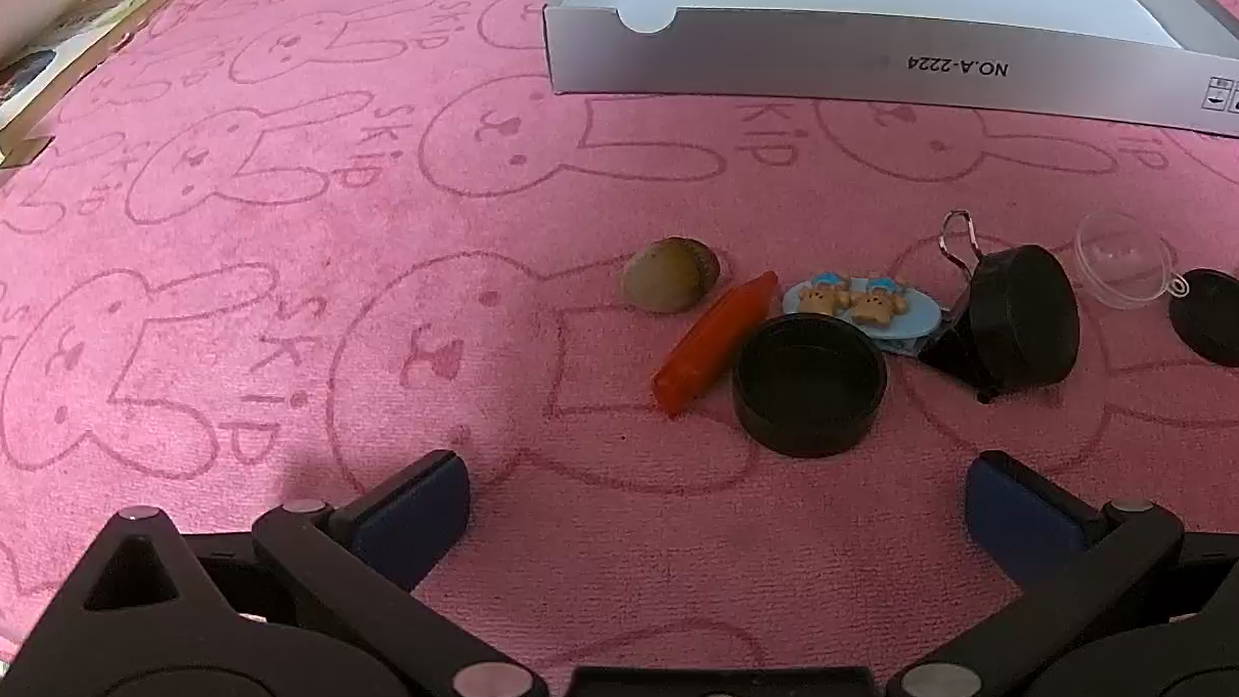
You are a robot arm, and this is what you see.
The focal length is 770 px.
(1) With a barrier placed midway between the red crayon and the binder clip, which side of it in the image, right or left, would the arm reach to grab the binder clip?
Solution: Right
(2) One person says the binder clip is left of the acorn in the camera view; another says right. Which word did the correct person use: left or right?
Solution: Right
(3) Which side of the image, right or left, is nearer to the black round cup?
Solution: Right
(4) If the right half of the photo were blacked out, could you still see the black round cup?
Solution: No
